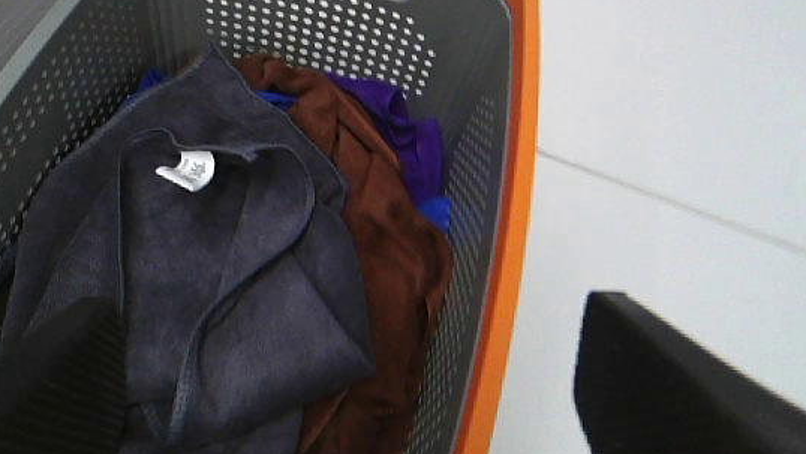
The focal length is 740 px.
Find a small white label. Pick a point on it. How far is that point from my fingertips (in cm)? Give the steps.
Where the fingertips would meet: at (348, 347), depth ≈ 12.1 cm
Small white label: at (185, 173), depth ≈ 43.0 cm
Ahead = object depth − fingertip depth = 43.0 − 12.1 = 30.9 cm
Right of the fingertips ≈ -9.5 cm
Down from the fingertips ≈ -2.0 cm
Total distance = √(ahead² + right² + down²) = √(30.9² + (-9.5)² + (-2.0)²) = 32.4 cm
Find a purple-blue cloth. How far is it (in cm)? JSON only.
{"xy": [415, 147], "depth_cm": 55.7}
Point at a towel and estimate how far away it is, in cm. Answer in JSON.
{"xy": [208, 289], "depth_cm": 41.7}
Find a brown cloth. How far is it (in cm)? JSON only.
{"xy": [373, 261], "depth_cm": 44.7}
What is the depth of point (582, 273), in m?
0.56
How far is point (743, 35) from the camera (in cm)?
73.8
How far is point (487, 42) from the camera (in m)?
0.48
